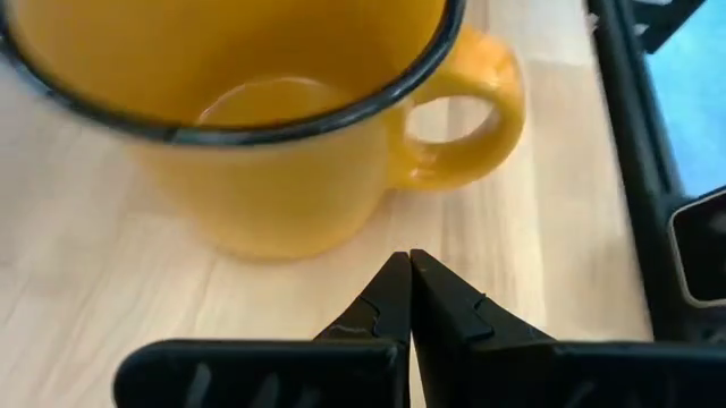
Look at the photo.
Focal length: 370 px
estimated depth of the spot at (618, 179) - 201 millimeters
Euclidean the spot at (390, 291)–the handle at (465, 113) - 156 millimeters
